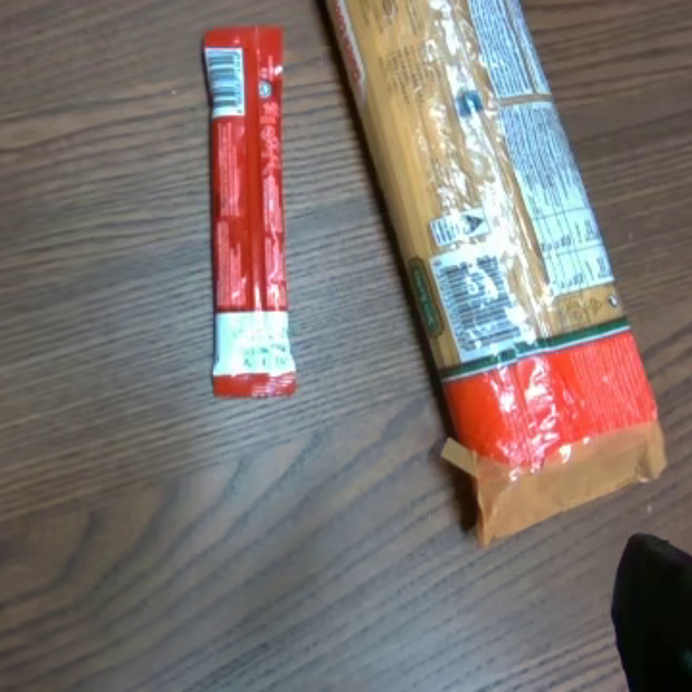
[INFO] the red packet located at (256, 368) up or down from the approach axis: down
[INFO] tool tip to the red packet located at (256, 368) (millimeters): 157
